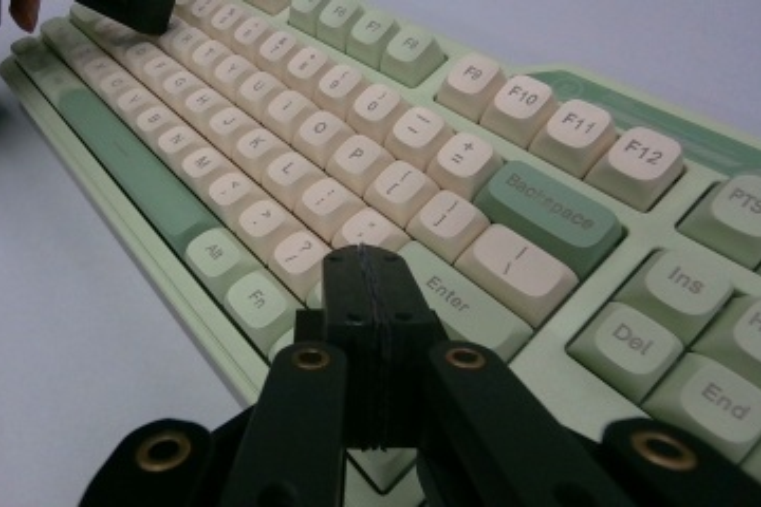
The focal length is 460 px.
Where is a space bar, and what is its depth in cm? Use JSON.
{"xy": [180, 216], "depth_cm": 15.7}
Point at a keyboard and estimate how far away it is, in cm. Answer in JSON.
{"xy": [286, 132], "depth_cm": 16.9}
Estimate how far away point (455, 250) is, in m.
0.129
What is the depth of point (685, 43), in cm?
19.1
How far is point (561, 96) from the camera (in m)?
0.150
